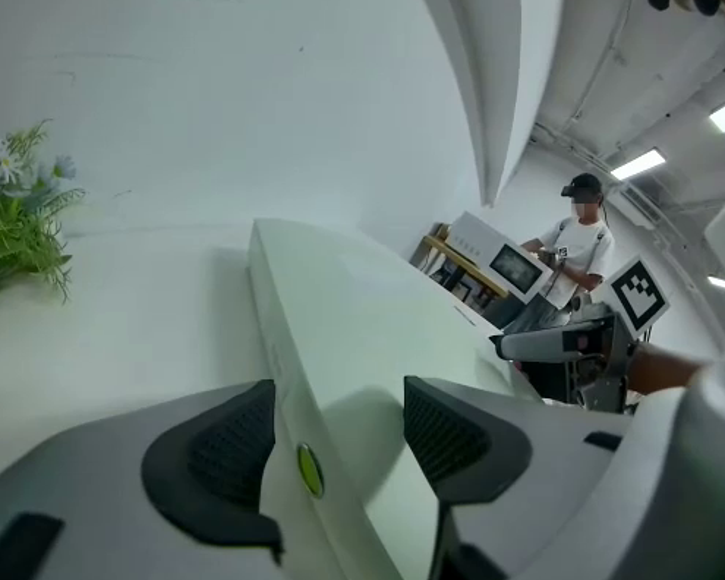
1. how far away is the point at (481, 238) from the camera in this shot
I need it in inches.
About 49.2 inches.
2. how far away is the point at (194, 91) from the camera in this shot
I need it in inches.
About 5.6 inches.
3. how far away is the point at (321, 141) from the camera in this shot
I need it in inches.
About 13.1 inches.
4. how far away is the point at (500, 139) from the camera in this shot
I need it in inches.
About 42.6 inches.
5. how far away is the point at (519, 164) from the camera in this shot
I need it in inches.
About 142.3 inches.
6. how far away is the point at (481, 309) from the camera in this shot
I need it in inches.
About 129.6 inches.
